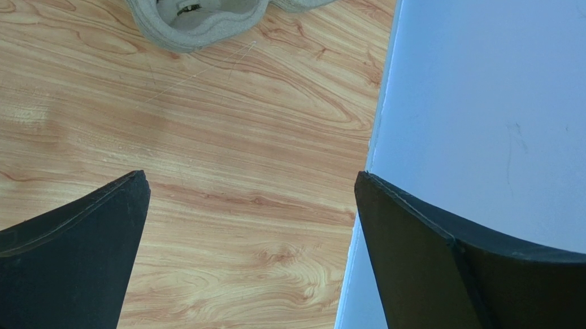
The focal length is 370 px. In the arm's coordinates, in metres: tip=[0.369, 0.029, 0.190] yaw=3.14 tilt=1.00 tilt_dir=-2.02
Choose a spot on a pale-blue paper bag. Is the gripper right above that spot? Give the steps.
Pale-blue paper bag: pixel (508, 88)
Going straight down, the gripper lands at: (135, 156)
Error right in the picture ≈ 0.369 m
Error up in the picture ≈ 0.064 m
Picture right, in the arm's axes = (cos(yaw), sin(yaw)) = (cos(3.14), sin(3.14)) = (-1.000, 0.002)
Picture up, in the arm's axes = (-sin(yaw), cos(yaw)) = (-0.002, -1.000)
Move = error right × picture right + error up × picture up = 0.369 × (-1.000, 0.002) + 0.064 × (-0.002, -1.000) = (-0.369, -0.063) m
Target = tip + move = (0.369, 0.029) + (-0.369, -0.063) = (0.000, -0.034) m
Distance to move = √((-0.369)² + (-0.063)²) = 0.374 m
Lined up (within 0.02 m)? 0.374 ≥ 0.02, so no
